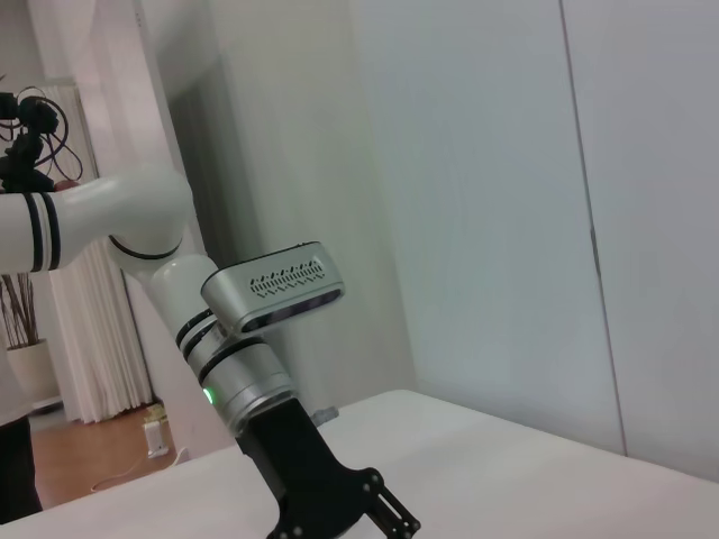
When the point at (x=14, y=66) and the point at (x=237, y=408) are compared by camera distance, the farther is the point at (x=14, y=66).
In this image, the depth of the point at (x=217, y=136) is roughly 213 cm.
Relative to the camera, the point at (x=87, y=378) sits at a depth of 390 cm.
